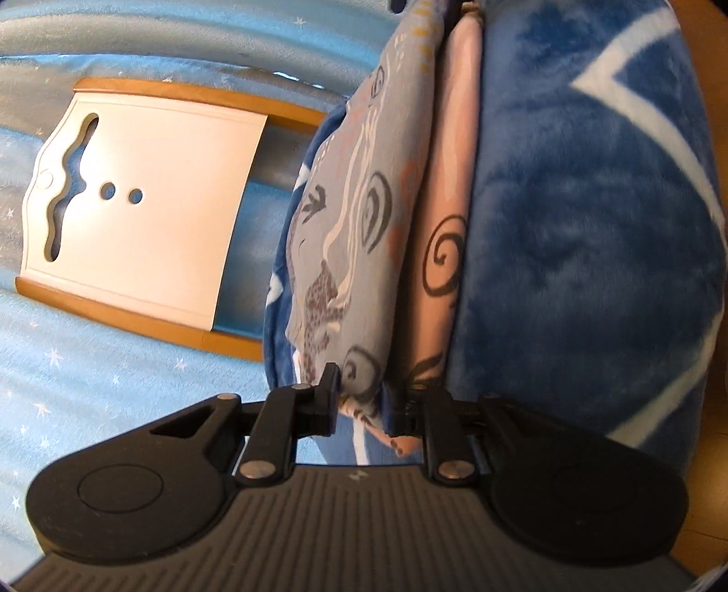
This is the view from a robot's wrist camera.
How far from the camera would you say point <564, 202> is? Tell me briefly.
111 mm, roughly.
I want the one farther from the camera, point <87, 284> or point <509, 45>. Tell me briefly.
Point <87, 284>, by depth.
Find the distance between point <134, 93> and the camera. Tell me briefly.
Maybe 349 mm.
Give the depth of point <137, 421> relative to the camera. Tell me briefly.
About 410 mm.
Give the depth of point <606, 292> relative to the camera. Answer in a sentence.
I'd estimate 95 mm.
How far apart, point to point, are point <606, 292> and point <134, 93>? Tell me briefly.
Somewhere around 557 mm.
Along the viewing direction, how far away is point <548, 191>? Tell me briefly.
Maybe 117 mm.
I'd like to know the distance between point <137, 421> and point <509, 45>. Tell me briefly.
Roughly 598 mm in a straight line.
